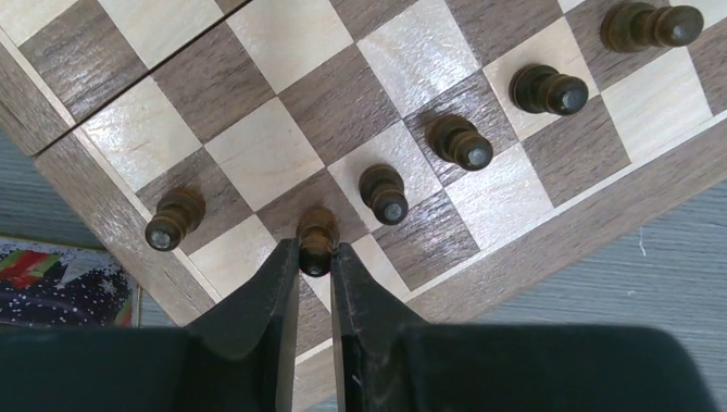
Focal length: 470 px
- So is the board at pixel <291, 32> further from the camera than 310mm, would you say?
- no
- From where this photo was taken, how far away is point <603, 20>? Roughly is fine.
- 16cm
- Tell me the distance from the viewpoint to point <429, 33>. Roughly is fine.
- 15cm
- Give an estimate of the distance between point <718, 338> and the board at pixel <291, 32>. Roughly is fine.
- 24cm
